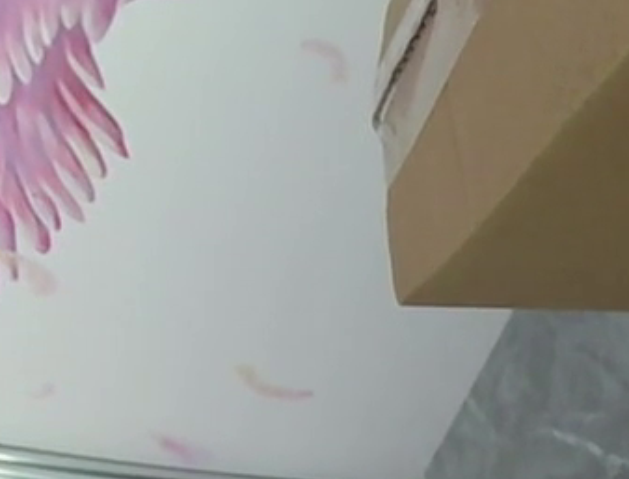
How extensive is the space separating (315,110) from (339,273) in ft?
0.496

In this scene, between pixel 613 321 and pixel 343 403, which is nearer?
pixel 613 321

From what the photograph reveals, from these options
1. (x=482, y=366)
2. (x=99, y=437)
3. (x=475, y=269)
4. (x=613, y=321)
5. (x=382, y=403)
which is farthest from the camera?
(x=99, y=437)

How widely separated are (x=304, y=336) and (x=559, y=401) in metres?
0.235

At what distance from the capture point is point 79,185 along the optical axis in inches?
21.76

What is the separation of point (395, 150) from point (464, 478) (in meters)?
0.491

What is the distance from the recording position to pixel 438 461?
77.3cm

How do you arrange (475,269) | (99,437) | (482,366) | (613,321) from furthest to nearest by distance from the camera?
(99,437) → (482,366) → (613,321) → (475,269)

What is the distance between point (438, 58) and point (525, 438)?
0.407 meters

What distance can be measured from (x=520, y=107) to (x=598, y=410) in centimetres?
33.0

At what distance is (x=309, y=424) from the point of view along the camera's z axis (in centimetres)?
75.6

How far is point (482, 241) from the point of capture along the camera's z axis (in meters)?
0.209

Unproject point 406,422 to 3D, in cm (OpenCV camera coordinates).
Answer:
(8.7, 17.5, 74.6)

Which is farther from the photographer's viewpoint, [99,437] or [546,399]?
[99,437]

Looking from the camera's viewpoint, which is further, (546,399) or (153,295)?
(153,295)

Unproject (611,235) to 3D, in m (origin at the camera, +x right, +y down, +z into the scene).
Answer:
(0.080, -0.002, 0.203)

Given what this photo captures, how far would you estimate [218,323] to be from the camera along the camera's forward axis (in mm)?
654

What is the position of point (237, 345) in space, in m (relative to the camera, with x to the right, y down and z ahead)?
(-0.067, 0.089, 0.675)

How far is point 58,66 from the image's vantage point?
1.569 feet

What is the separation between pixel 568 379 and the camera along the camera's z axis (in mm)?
491

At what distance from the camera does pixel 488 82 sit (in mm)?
181

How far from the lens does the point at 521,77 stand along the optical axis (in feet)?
0.531

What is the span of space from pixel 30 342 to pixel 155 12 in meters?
0.366
